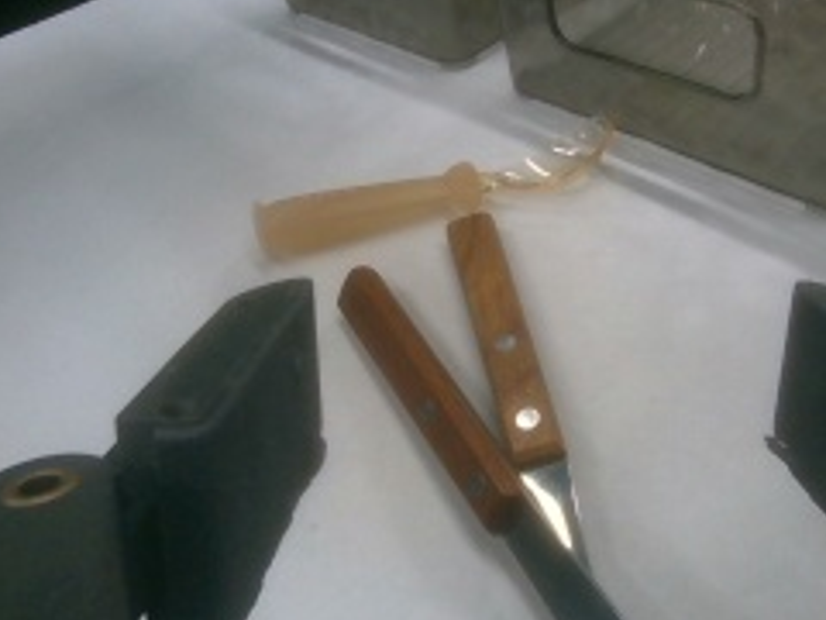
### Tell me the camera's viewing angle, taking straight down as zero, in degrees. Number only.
45

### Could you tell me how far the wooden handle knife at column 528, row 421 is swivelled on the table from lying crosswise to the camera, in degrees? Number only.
82

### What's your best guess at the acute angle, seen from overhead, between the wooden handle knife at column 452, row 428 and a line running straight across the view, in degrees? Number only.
65

